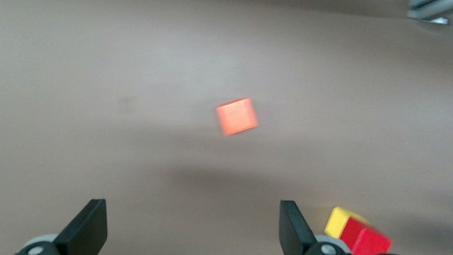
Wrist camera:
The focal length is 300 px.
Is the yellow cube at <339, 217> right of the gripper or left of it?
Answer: right
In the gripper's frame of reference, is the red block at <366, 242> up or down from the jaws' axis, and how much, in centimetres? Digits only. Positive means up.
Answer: -18.7
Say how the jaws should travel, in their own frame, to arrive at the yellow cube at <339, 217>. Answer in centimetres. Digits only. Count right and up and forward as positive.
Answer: (+23.3, -18.1, +33.5)
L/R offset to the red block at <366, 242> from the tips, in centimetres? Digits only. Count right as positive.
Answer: +24.5
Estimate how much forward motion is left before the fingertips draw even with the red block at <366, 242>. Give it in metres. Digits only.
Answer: 0.267
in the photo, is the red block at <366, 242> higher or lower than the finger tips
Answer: lower
